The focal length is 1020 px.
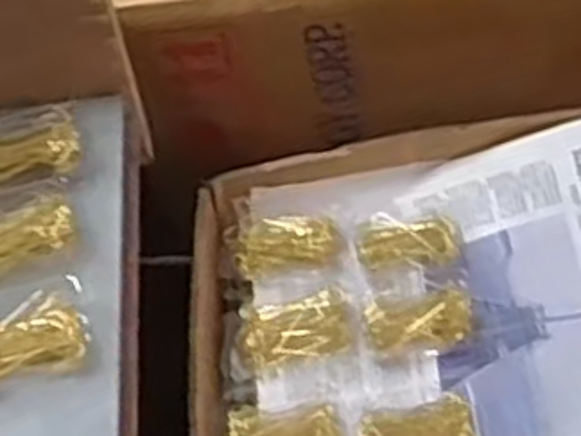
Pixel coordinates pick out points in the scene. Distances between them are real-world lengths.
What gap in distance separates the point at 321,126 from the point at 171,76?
14.0 centimetres

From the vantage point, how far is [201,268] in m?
0.722

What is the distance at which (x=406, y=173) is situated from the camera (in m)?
0.791

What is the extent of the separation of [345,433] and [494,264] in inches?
6.66

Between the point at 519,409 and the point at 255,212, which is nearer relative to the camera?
the point at 519,409

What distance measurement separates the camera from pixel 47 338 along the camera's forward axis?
0.577 meters

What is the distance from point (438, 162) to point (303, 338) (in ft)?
0.625

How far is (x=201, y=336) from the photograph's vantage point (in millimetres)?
689

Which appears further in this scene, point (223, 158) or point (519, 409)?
point (223, 158)

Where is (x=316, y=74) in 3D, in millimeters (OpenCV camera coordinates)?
(23, -123, 897)

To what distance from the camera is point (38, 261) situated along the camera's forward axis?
2.086ft

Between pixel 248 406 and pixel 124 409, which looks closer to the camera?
pixel 124 409

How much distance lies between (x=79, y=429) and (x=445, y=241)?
306mm

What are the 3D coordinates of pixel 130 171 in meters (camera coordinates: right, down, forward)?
(-0.111, -0.031, 0.714)

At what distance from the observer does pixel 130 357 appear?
597 mm

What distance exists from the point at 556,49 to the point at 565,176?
0.253m

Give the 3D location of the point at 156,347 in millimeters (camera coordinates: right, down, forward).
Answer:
(-104, 101, 791)

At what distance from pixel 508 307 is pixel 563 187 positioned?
0.343ft

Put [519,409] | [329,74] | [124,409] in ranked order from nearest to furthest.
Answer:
1. [124,409]
2. [519,409]
3. [329,74]

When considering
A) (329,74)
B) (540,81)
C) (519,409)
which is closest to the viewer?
(519,409)

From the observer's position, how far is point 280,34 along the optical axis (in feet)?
2.871

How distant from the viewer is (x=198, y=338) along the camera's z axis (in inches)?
27.05

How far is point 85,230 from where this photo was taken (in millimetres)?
649
